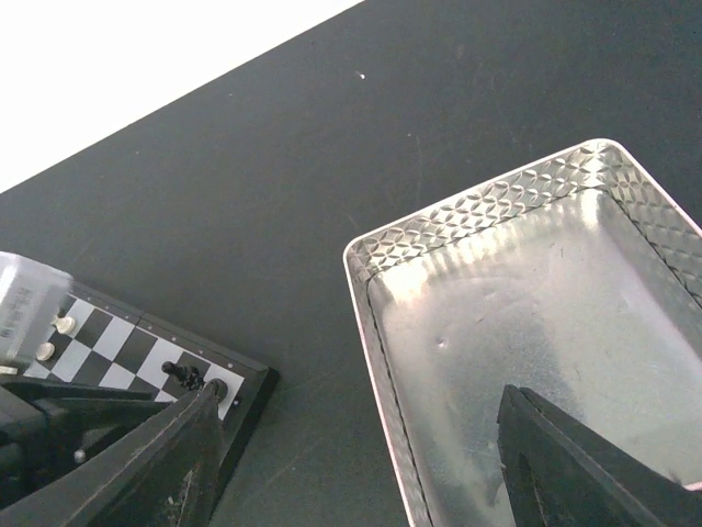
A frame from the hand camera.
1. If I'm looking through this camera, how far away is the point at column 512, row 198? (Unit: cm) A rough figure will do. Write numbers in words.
twenty-seven centimetres
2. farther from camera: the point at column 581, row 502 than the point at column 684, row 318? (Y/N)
N
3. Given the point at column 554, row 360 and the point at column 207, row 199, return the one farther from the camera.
the point at column 207, row 199
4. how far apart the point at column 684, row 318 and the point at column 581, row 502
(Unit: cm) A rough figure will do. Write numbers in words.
twenty-one centimetres
